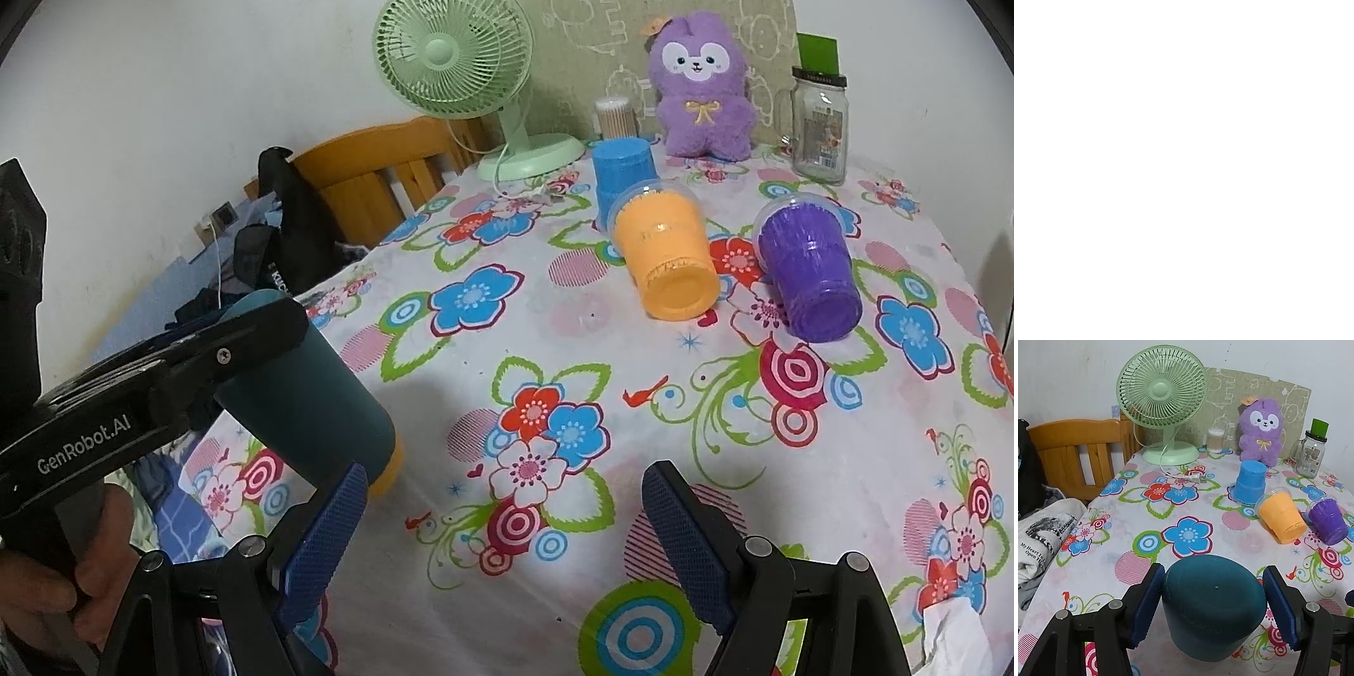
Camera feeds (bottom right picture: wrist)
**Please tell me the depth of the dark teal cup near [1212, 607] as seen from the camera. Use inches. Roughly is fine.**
The dark teal cup near [1212, 607] sits about 4 inches away.

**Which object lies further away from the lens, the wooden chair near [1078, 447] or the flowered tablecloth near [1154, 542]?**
It would be the wooden chair.

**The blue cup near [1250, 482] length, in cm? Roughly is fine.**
It measures roughly 9 centimeters.

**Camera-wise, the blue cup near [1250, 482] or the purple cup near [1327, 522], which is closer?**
Should be the purple cup.

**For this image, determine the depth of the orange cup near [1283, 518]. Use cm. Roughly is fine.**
Around 30 centimeters.

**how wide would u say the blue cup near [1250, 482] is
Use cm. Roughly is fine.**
About 6 centimeters across.

